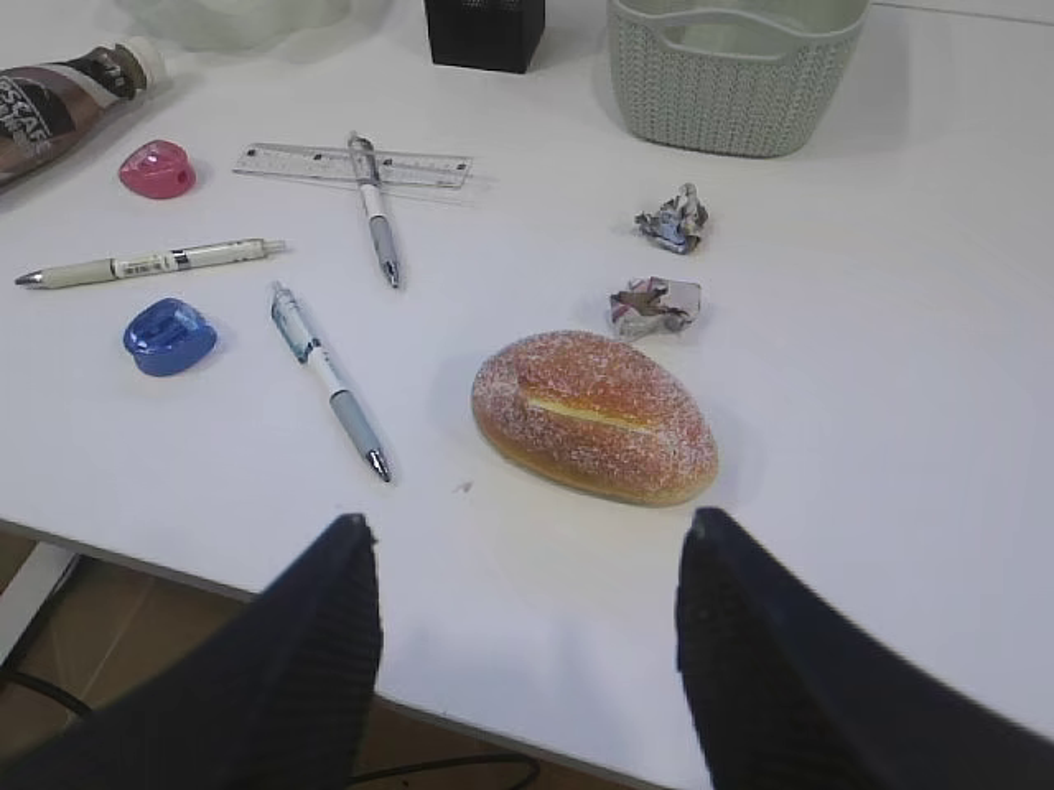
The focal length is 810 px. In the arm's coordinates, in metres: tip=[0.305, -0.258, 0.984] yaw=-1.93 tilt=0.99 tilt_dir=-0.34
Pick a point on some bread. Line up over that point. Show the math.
Bread: at (572, 404)
Spot straight below the gripper: (529, 744)
Offset right in the picture ~ 0.021 m
Offset up in the picture ~ 0.123 m
Picture right, in the arm's axes = (cos(yaw), sin(yaw)) = (cos(-1.93), sin(-1.93)) = (-0.352, -0.936)
Picture up, in the arm's axes = (-sin(yaw), cos(yaw)) = (0.936, -0.352)
Move = offset right * picture right + offset up * picture up = 0.021 * (-0.352, -0.936) + 0.123 * (0.936, -0.352) = (0.108, -0.063) m
Goal = tip + move = (0.305, -0.258) + (0.108, -0.063) = (0.413, -0.321) m
Distance to move = sqrt(0.108**2 + (-0.063)**2) = 0.125 m
Lined up before the move (within 0.02 m)? 0.125 >= 0.02, so no
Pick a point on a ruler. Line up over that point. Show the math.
Ruler: at (401, 168)
Spot straight below the gripper: (529, 744)
Offset right in the picture ~ -0.078 m
Offset up in the picture ~ 0.346 m
Picture right, in the arm's axes = (cos(yaw), sin(yaw)) = (cos(-1.93), sin(-1.93)) = (-0.352, -0.936)
Picture up, in the arm's axes = (-sin(yaw), cos(yaw)) = (0.936, -0.352)
Move = offset right * picture right + offset up * picture up = -0.078 * (-0.352, -0.936) + 0.346 * (0.936, -0.352) = (0.351, -0.049) m
Goal = tip + move = (0.305, -0.258) + (0.351, -0.049) = (0.656, -0.307) m
Distance to move = sqrt(0.351**2 + (-0.049)**2) = 0.354 m
Lined up before the move (within 0.02 m)? 0.354 >= 0.02, so no
